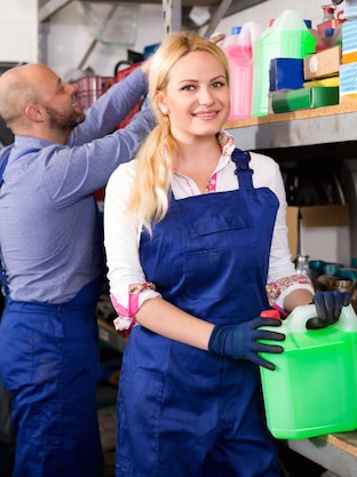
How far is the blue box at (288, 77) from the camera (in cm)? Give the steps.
Edge pixels: (269, 74), (304, 74)
True size ~ 9.4 cm
Size in pixels = 304 - 269 = 35 px
Focal length ~ 900 px
Depth = focal length * true size / size in pixels = 900 * 9.4 / 35 = 241.7 cm
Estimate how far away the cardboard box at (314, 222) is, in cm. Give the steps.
Edge pixels: (288, 235), (350, 235)
True size ~ 22.3 cm
Size in pixels = 350 - 288 = 62 px
Depth = focal length * true size / size in pixels = 900 * 22.3 / 62 = 323.7 cm
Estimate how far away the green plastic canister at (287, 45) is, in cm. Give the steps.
Edge pixels: (312, 34), (251, 116)
True size ~ 28.7 cm
Size in pixels = sqrt((312 - 251)**2 + (116 - 34)**2) = 102 px
Depth = focal length * true size / size in pixels = 900 * 28.7 / 102 = 253.2 cm
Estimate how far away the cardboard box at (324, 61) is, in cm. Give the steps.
Edge pixels: (303, 63), (341, 63)
True size ~ 9.6 cm
Size in pixels = 341 - 303 = 38 px
Depth = focal length * true size / size in pixels = 900 * 9.6 / 38 = 227.4 cm
